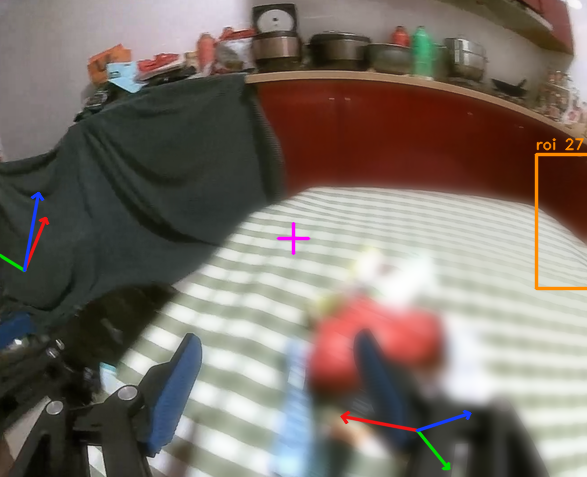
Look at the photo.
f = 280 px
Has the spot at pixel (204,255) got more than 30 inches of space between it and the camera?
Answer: Yes.
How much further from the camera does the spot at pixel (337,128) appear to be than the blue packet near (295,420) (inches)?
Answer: 41.1
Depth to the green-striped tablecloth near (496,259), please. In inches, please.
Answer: 10.2
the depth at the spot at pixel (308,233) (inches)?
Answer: 12.2
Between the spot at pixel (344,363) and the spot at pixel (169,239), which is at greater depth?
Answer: spot at pixel (169,239)
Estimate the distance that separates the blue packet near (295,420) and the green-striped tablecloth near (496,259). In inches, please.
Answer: 11.3
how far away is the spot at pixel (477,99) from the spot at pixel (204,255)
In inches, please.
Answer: 63.4
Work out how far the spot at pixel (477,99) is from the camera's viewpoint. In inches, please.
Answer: 40.9
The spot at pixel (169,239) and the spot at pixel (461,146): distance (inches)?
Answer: 63.3
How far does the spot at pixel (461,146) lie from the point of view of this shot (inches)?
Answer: 46.4
